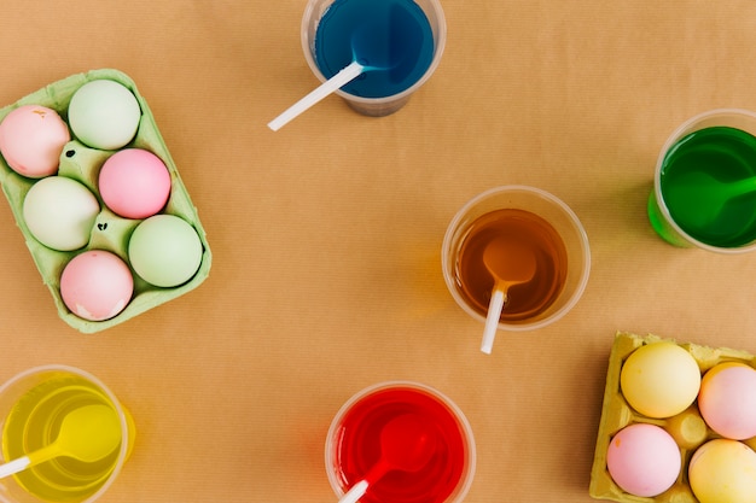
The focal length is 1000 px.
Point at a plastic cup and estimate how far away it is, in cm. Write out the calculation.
Pixel: (534, 234)
Opposite edges: (446, 232), (587, 280)
Size in pixels = √((587 − 446)² + (280 − 232)²) = 149 px
True size ≈ 8.6 cm
Distance from the camera = focal length × true size / size in pixels = 1000 × 8.6 / 149 = 57.7 cm
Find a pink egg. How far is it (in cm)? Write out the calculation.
Pixel: (644, 460)
Opposite edges: (611, 439), (675, 479)
Size in pixels = √((675 − 611)² + (479 − 439)²) = 75 px
True size ≈ 4.2 cm
Distance from the camera = focal length × true size / size in pixels = 1000 × 4.2 / 75 = 56.0 cm
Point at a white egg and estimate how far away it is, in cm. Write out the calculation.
Pixel: (60, 212)
Opposite edges: (33, 185), (88, 241)
Size in pixels = √((88 − 33)² + (241 − 185)²) = 78 px
True size ≈ 4.5 cm
Distance from the camera = focal length × true size / size in pixels = 1000 × 4.5 / 78 = 57.7 cm
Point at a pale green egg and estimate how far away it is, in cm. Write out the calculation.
Pixel: (164, 251)
Opposite edges: (133, 232), (197, 269)
Size in pixels = √((197 − 133)² + (269 − 232)²) = 74 px
True size ≈ 4.2 cm
Distance from the camera = focal length × true size / size in pixels = 1000 × 4.2 / 74 = 56.8 cm
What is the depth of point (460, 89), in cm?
61.0
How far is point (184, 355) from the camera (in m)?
0.598
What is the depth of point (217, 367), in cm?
59.7
